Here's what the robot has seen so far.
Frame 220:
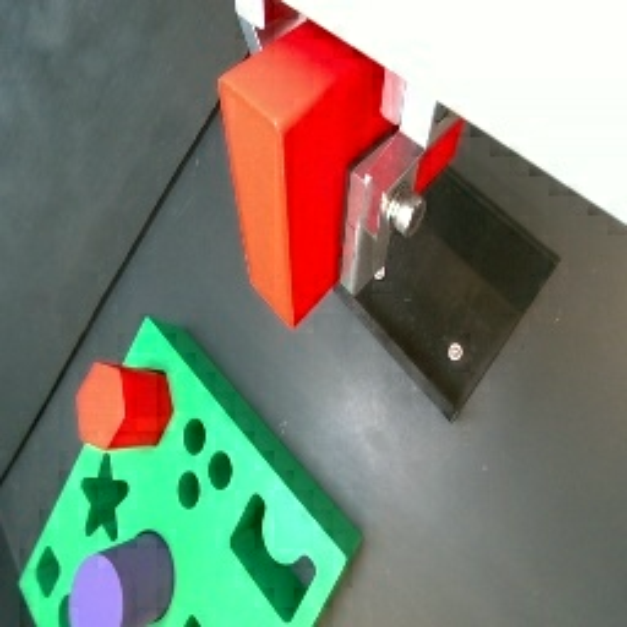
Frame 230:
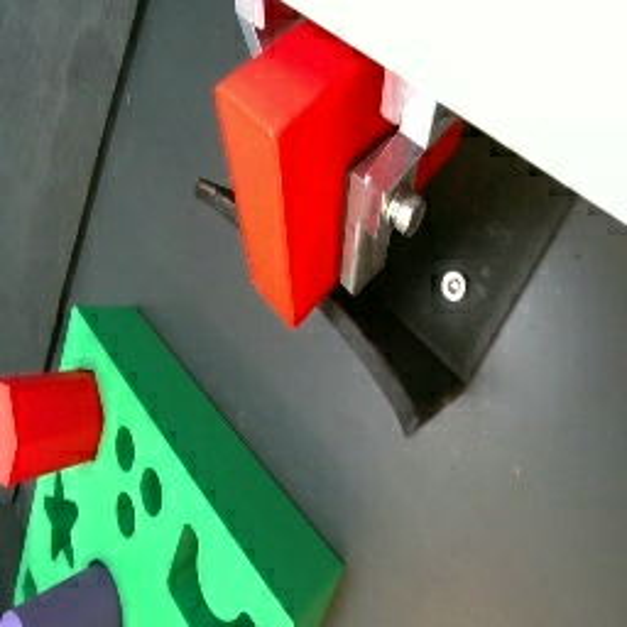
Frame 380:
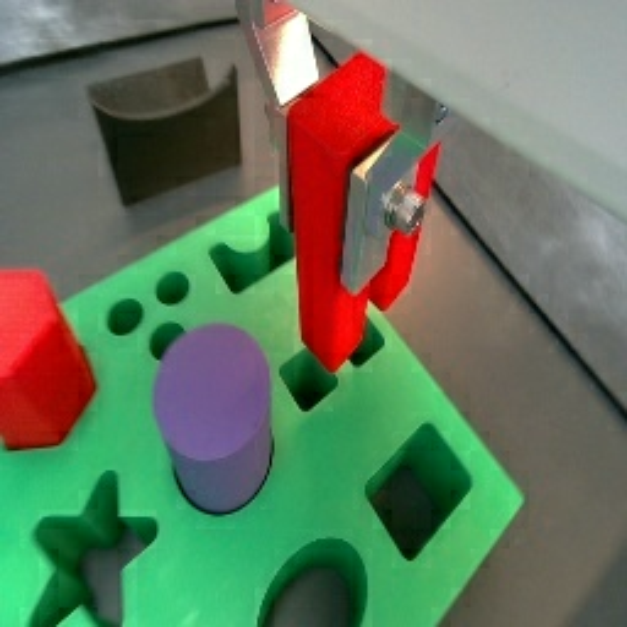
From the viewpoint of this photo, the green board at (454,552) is 187 mm away.
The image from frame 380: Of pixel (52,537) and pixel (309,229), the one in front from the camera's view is pixel (309,229).
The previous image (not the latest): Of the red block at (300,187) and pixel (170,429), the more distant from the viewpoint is pixel (170,429).
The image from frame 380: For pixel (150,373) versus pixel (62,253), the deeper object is pixel (62,253).
